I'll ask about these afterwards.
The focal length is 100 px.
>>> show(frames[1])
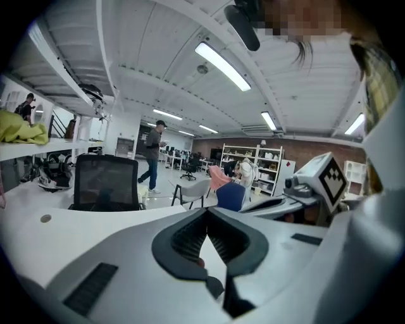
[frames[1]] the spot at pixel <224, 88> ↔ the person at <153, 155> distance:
2.47 m
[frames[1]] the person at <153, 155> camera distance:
2.07 m
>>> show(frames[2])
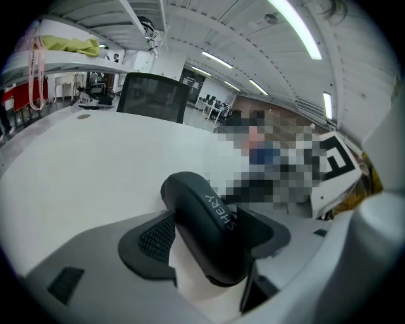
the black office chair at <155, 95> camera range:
0.56 m
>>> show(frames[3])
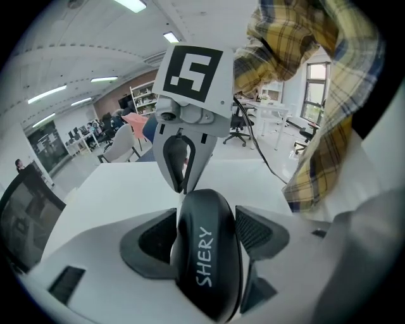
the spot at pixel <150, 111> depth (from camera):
3.66 m
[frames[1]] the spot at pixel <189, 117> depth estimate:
4.58 m
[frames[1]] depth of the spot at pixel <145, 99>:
3.08 m
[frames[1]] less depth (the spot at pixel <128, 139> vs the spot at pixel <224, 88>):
The spot at pixel <224, 88>
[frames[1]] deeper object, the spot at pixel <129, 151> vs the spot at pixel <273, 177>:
The spot at pixel <129, 151>
